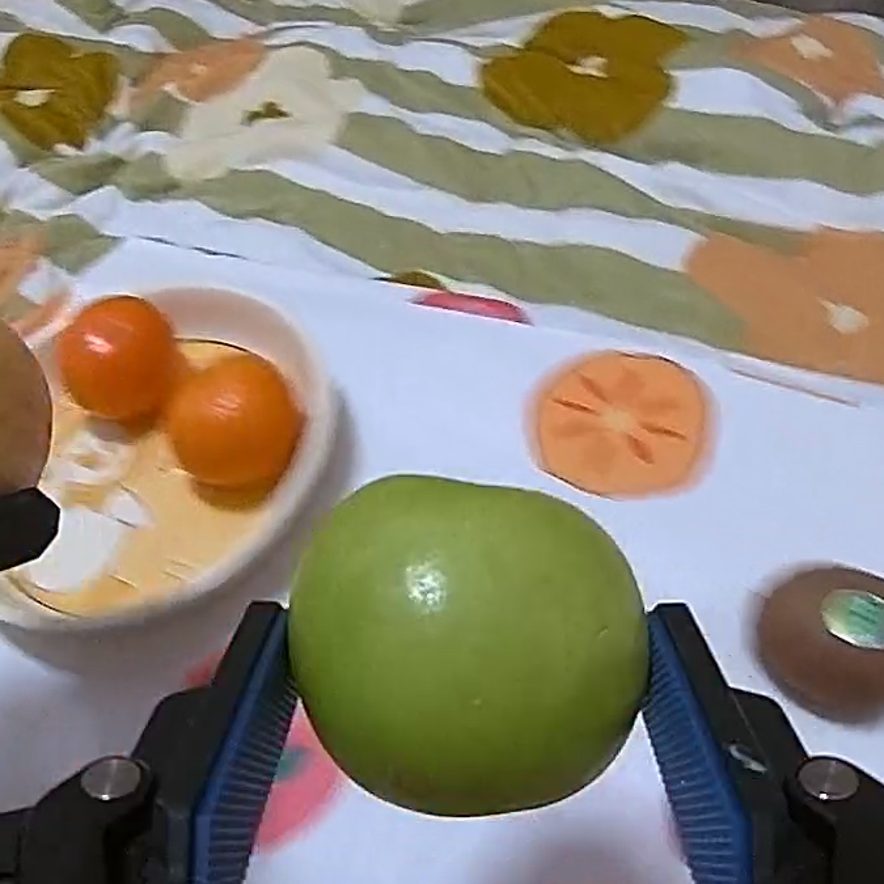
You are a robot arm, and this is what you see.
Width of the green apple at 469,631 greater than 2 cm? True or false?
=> True
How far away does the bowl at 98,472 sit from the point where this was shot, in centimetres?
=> Approx. 35.3 cm
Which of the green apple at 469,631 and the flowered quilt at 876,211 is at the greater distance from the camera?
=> The flowered quilt
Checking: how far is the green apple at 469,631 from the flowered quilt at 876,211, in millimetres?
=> Approx. 742 mm
